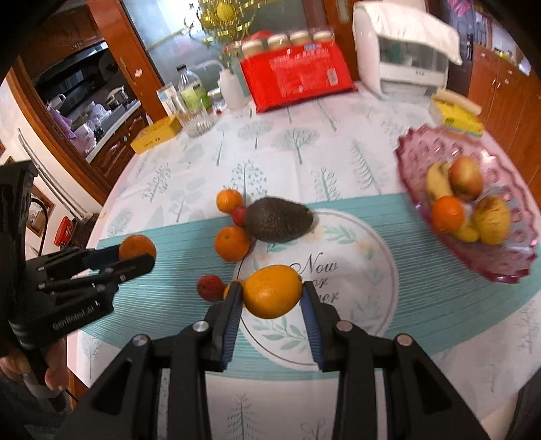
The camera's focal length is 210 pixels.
Question: Of the avocado located at (277, 220) and the tree-print tablecloth located at (298, 142), which has the smaller depth?
Answer: the avocado

Question: Next: overall length of the avocado located at (277, 220).
Answer: 8.5 cm

Question: Determine the physical width of the avocado located at (277, 220).
Answer: 5.5 cm

Question: Determine the distance from the tree-print tablecloth located at (298, 142) to the avocado located at (277, 220).
Answer: 22.1 cm

